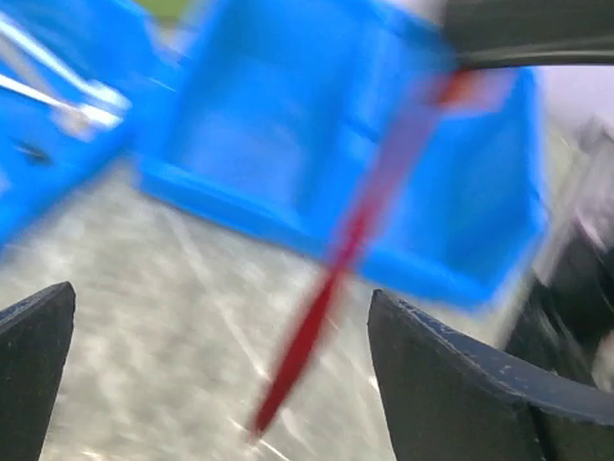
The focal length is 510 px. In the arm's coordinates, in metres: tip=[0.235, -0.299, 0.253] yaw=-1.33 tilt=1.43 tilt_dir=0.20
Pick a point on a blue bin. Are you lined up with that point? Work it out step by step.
Blue bin: at (266, 119)
Going straight down, the gripper lands at: (158, 438)
Gap right in the picture ~ 0.078 m
Gap up in the picture ~ 0.302 m
Picture right, in the arm's axes = (cos(yaw), sin(yaw)) = (cos(-1.33), sin(-1.33)) = (0.238, -0.971)
Picture up, in the arm's axes = (-sin(yaw), cos(yaw)) = (0.971, 0.238)
Move = gap right * picture right + gap up * picture up = 0.078 * (0.238, -0.971) + 0.302 * (0.971, 0.238) = (0.312, -0.004) m
Goal = tip + move = (0.235, -0.299) + (0.312, -0.004) = (0.547, -0.303) m
Distance to move = sqrt(0.312**2 + (-0.004)**2) = 0.312 m
Lined up (within 0.02 m)? 0.312 >= 0.02, so no
